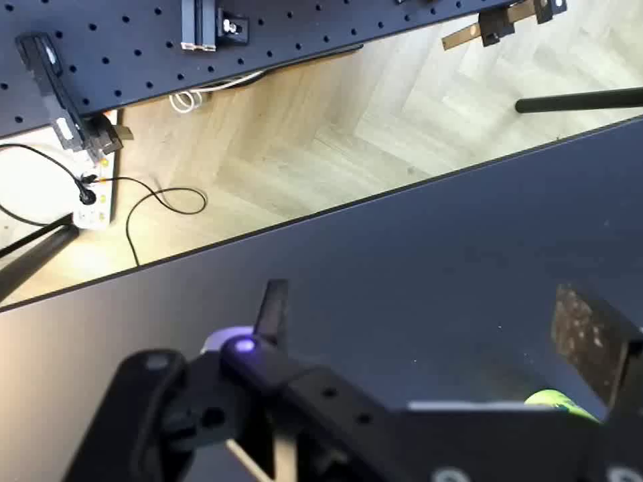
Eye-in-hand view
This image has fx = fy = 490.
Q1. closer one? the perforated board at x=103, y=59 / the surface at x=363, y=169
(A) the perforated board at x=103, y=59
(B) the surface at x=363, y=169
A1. A

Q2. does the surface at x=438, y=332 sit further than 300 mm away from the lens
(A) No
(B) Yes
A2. B

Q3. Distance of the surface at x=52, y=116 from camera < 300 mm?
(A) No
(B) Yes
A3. A

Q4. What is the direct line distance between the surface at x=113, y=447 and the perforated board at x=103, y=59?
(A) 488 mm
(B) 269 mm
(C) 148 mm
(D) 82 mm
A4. A

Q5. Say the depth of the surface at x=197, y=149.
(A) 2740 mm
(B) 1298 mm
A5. B

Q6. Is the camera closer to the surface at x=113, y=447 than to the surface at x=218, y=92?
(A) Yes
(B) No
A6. A

